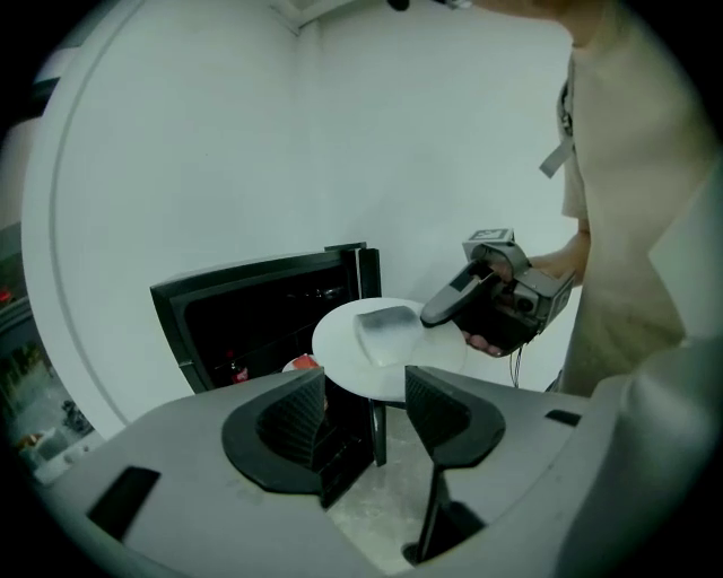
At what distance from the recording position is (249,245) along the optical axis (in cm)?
57.3

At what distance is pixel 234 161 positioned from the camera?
1.505 ft

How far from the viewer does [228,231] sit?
497mm

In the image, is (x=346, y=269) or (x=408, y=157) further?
(x=408, y=157)

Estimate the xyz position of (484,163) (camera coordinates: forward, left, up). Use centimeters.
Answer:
(51.3, -47.9, 50.4)

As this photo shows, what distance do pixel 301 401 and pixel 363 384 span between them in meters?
0.067

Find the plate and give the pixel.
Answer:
(338, 346)

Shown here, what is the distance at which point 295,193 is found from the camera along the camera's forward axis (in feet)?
2.368

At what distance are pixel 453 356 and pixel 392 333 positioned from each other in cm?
6.8

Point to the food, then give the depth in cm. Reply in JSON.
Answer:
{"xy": [304, 362], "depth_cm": 50.1}

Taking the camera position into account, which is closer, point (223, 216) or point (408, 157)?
point (223, 216)

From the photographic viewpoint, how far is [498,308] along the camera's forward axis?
188 millimetres

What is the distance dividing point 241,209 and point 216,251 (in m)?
0.185

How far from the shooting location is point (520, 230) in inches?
20.84

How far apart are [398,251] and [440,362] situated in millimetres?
620

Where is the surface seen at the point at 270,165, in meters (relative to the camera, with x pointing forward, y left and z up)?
(0.592, 0.410, 0.533)

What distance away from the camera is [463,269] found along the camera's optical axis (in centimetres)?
20.8

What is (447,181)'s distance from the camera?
0.583 meters

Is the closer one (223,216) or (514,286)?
(514,286)
